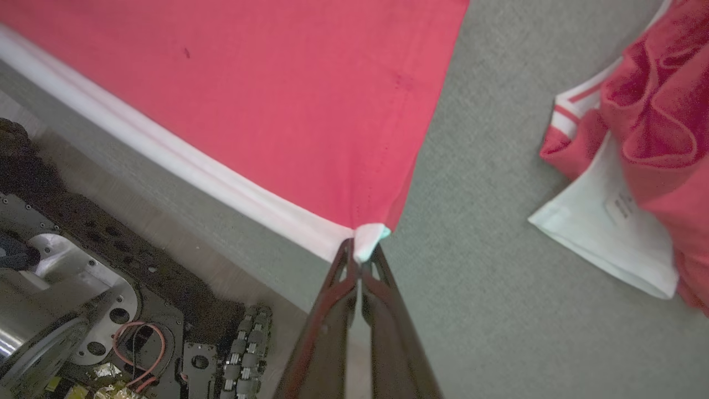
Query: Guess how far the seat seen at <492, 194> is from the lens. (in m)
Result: 0.193 metres from the camera.
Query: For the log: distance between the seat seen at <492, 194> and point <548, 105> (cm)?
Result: Around 7.2 centimetres, point to point.
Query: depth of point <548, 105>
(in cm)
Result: It's 18.6 centimetres away.
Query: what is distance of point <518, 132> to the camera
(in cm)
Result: The camera is 18.7 centimetres from point <518, 132>.
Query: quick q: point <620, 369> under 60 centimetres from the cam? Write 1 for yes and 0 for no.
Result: 1
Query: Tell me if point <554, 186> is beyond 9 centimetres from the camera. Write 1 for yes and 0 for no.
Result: 1
